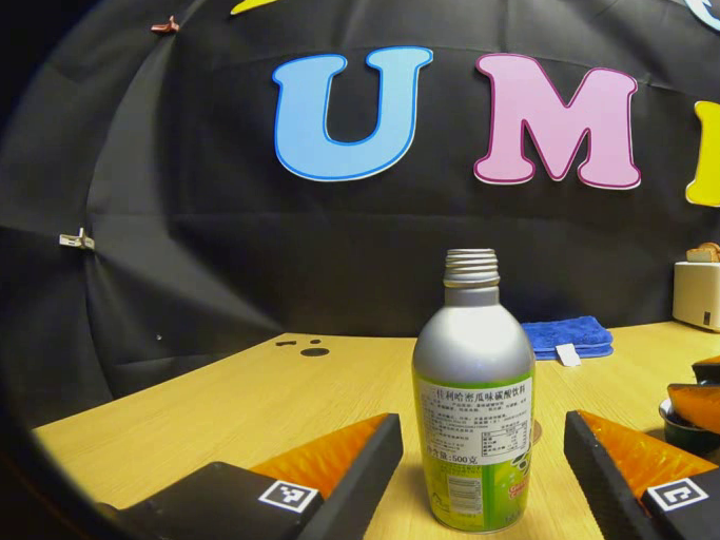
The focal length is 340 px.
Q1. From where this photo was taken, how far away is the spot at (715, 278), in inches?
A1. 14.1

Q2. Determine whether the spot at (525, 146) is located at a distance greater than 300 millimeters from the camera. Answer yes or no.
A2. yes

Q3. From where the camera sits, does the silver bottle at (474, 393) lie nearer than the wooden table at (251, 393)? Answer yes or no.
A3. yes

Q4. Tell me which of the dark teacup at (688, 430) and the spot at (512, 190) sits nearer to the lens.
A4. dark teacup at (688, 430)

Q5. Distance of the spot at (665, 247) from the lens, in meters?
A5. 0.472

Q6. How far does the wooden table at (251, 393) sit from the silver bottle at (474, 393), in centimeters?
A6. 38.6

